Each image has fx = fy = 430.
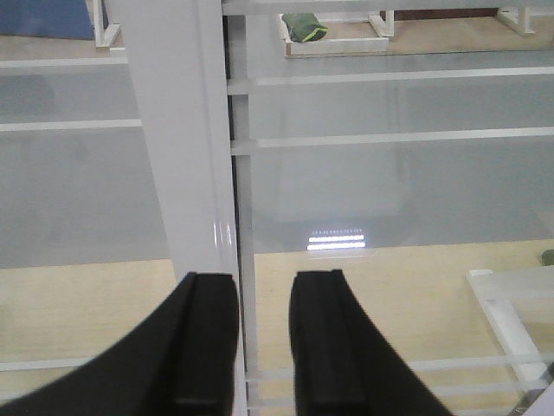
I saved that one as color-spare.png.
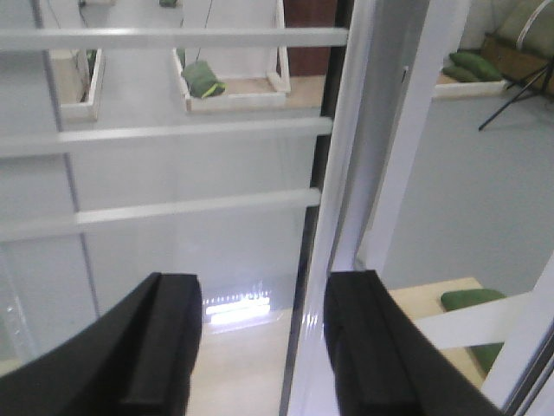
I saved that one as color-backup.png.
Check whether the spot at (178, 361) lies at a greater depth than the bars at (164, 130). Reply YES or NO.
NO

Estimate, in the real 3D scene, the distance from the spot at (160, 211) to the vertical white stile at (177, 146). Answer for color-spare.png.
117 mm

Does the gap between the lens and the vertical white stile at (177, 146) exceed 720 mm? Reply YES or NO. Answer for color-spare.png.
NO

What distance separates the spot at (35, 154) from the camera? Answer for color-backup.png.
304 mm

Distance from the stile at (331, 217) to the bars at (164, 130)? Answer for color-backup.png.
178 mm

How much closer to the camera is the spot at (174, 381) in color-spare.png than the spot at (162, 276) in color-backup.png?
36 mm

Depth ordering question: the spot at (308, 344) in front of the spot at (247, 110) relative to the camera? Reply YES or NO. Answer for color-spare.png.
YES

